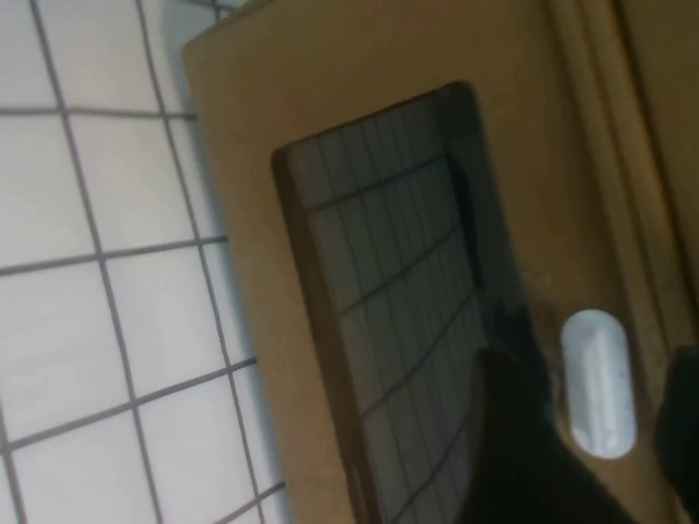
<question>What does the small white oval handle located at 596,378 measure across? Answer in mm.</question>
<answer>17 millimetres</answer>
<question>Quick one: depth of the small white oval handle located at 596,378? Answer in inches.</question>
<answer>6.7 inches</answer>
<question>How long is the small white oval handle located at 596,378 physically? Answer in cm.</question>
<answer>3.9 centimetres</answer>
